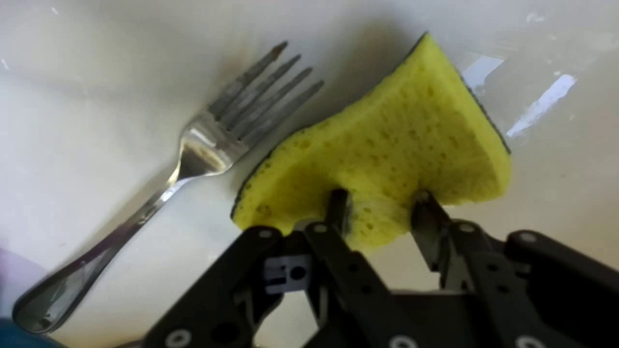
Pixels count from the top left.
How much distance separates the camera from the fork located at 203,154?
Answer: 15.9 cm
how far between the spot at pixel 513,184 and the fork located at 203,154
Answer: 15.2 cm
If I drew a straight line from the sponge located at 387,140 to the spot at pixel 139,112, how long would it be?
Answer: 10.5 cm
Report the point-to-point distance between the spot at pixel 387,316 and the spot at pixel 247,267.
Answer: 4.7 cm
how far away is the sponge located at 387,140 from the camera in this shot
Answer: 13.6 cm
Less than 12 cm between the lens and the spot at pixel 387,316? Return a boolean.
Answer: True
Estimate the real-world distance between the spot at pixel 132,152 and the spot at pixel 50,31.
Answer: 5.5 cm
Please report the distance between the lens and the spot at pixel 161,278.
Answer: 19.0 cm
